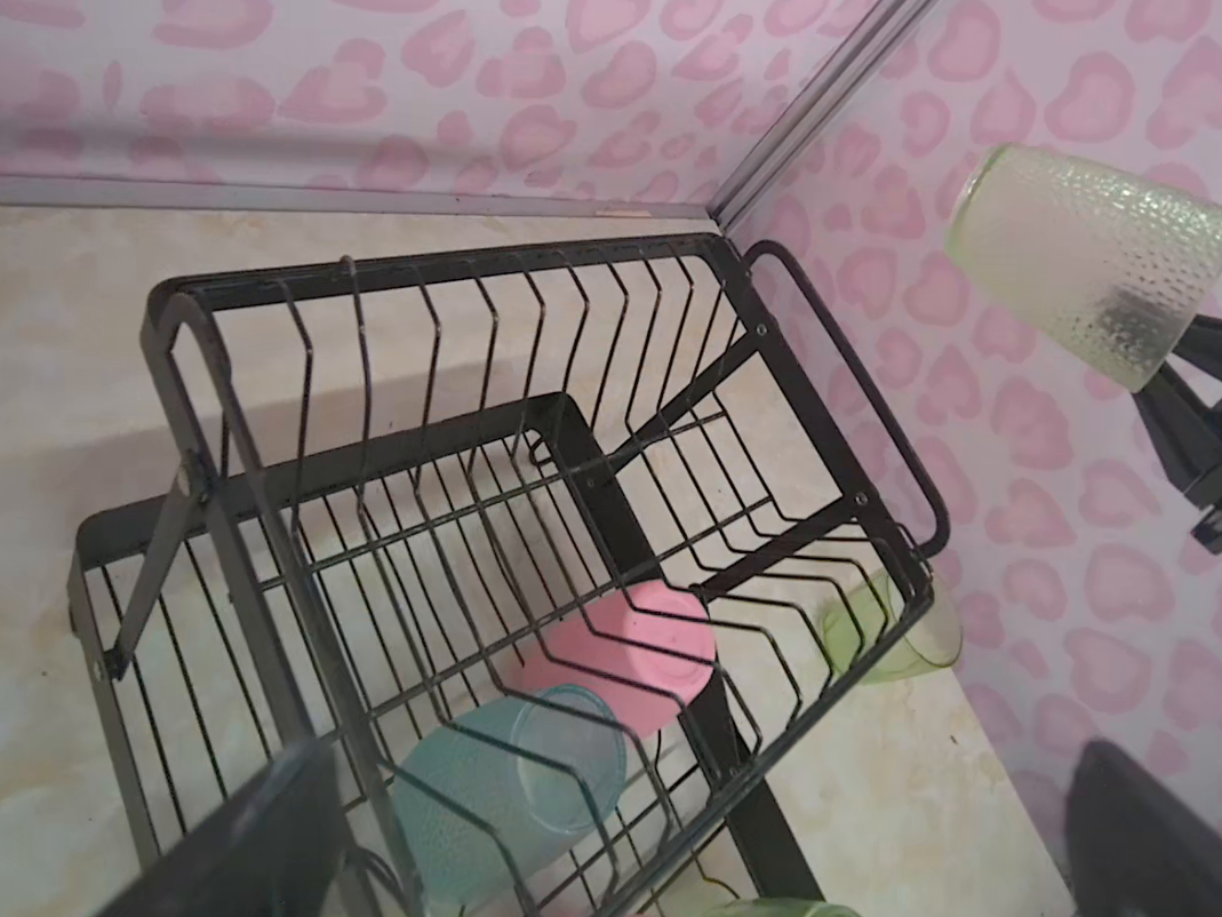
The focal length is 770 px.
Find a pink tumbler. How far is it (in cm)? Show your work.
Pixel: (644, 636)
Opposite edges: (557, 623), (708, 680)
Apparent size = √((708 − 557)² + (680 − 623)²) = 161 px
Physical size ≈ 9.0 cm
Distance from the camera = focal length × physical size / apparent size = 770 × 9.0 / 161 = 43.0 cm
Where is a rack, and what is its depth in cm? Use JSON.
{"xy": [476, 440], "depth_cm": 51.5}
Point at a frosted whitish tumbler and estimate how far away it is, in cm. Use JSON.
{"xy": [1085, 245], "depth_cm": 30.1}
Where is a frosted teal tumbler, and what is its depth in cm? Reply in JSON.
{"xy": [529, 759], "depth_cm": 32.2}
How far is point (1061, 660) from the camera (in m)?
0.728
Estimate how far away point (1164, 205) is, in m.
0.289
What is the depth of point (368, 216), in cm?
59.9
